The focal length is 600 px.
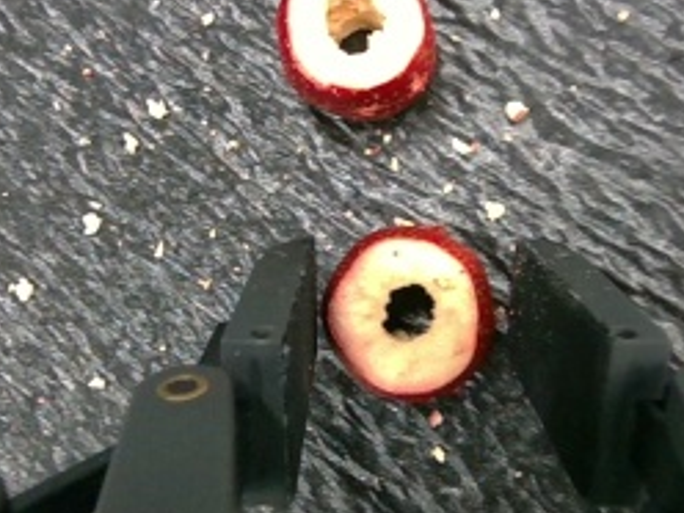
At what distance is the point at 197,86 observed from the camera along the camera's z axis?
132 mm

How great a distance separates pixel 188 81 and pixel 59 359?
0.223 feet

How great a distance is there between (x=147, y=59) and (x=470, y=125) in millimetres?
73

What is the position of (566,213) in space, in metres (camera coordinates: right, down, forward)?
(0.042, -0.008, 0.111)

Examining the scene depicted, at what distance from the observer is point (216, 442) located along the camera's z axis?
0.059m

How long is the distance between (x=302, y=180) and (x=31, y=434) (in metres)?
0.081

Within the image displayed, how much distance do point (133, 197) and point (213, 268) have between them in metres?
0.025

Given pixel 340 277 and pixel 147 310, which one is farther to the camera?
pixel 147 310

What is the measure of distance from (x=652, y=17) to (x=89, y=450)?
142mm

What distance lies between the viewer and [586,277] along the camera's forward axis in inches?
3.17

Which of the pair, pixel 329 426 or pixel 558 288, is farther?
pixel 329 426

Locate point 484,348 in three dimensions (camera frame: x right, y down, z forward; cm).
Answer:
(2.4, 1.5, 10.0)

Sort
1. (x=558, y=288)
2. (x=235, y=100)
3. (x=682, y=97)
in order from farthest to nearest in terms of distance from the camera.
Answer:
1. (x=235, y=100)
2. (x=682, y=97)
3. (x=558, y=288)

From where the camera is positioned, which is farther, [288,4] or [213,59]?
[213,59]

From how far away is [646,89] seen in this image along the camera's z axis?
4.18 inches

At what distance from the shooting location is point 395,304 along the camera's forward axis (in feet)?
0.343

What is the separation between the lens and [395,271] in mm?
101

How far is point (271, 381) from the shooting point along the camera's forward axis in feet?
0.230

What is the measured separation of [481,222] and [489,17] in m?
0.040

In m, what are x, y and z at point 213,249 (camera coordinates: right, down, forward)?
(-0.027, -0.002, 0.130)

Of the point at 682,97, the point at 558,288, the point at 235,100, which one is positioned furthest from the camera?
the point at 235,100

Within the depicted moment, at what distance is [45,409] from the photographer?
134 millimetres

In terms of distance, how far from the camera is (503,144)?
0.116 m
